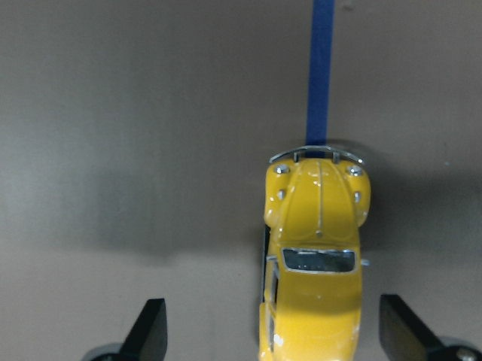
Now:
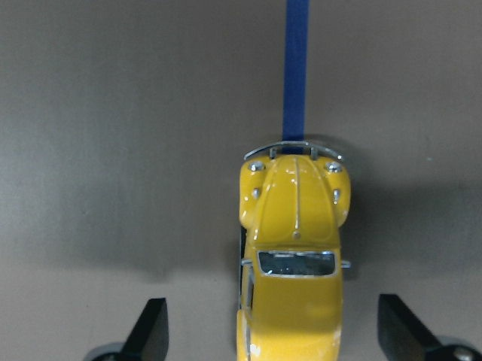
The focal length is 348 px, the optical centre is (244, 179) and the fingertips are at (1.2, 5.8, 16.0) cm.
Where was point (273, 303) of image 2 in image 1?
[297, 295]
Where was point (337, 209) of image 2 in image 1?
[358, 210]
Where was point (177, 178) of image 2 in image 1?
[205, 178]
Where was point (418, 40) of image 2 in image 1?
[437, 51]
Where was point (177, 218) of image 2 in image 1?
[204, 214]
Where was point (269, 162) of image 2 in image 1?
[293, 165]
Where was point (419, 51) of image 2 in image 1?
[439, 61]
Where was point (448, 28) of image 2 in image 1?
[467, 40]
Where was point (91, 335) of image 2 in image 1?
[121, 322]
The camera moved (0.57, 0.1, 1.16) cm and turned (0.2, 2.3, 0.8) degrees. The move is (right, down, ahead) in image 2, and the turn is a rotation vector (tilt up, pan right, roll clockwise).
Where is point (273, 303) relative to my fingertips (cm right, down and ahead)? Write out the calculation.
In image 1: (297, 295)
Lens distortion: small
With the camera's turn undone = (297, 295) rotated by (-0.2, -2.3, -0.8) degrees = (284, 295)
Shift in x = 284 − 273 = 11 px
Pixels from centre = 284 − 244 = 40 px
Depth = (focal length × move right − pixels from centre × move ahead) ÷ shift = (348 × 0.57 − 40 × 1.16) ÷ 11 = (198.36 − 46.4) ÷ 11 = 151.96 ÷ 11 = 13.8 cm
Right of the camera = (x − centre x) × depth ÷ focal length = (273 − 244) × 13.8 ÷ 348 = 1.2 cm
Down from the camera = (y − centre y) × depth ÷ focal length = (303 − 179) × 13.8 ÷ 348 = 4.9 cm
From the fingertips = (right, down, depth) − fingertips = (1.2, 4.9, 13.8) − (1.2, 5.8, 16.0) = (0.0, -0.9, -2.2) cm
Would the fingertips close on that exact spot? maybe
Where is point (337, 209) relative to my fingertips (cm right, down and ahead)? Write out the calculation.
In image 1: (358, 210)
Lens distortion: small
With the camera's turn undone = (358, 210) rotated by (-0.2, -2.3, -0.8) degrees = (343, 209)
Shift in x = 343 − 337 = 6 px, too small to triangulate
Depth ≈ 14.3 cm
Right of the camera = (x − centre x) × depth ÷ focal length = (337 − 244) × 14.3 ÷ 348 = 3.8 cm
Down from the camera = (y − centre y) × depth ÷ focal length = (209 − 179) × 14.3 ÷ 348 = 1.2 cm
From the fingertips = (right, down, depth) − fingertips = (3.8, 1.2, 14.3) − (1.2, 5.8, 16.0) = (2.6, -4.6, -1.7) cm
Would the fingertips close on that exact spot? no
